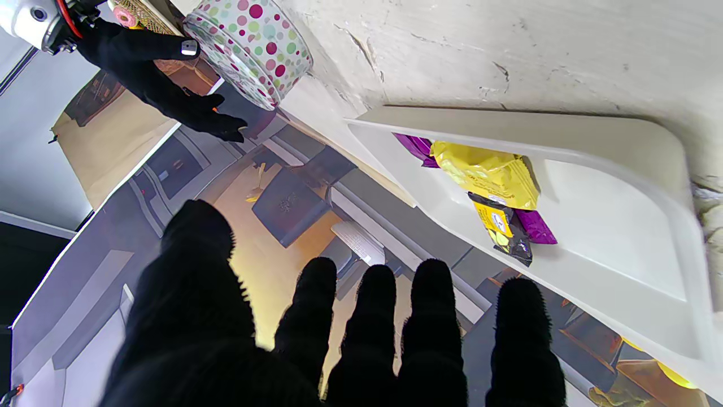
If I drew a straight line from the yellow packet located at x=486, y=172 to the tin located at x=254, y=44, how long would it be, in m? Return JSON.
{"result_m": 0.269}
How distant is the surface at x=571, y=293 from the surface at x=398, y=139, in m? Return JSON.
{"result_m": 0.228}
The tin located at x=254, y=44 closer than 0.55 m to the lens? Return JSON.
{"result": true}
